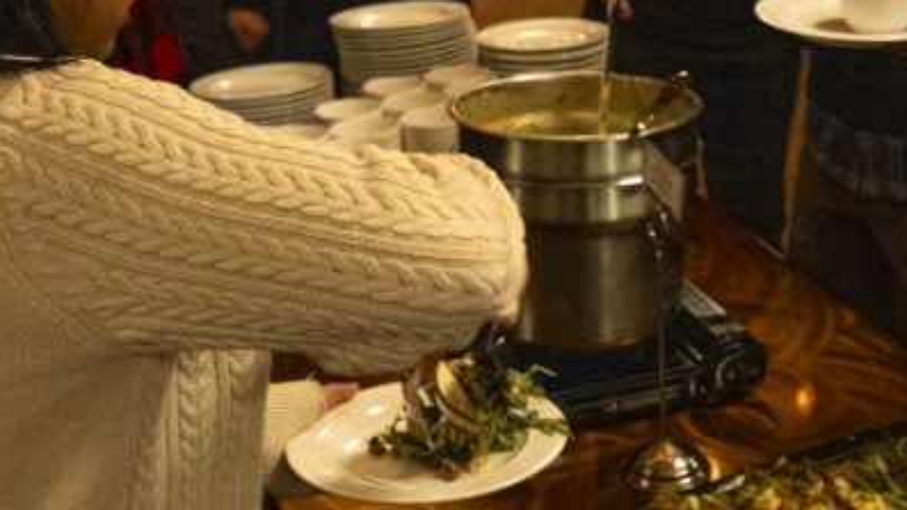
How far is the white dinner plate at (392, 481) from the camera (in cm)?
136.8
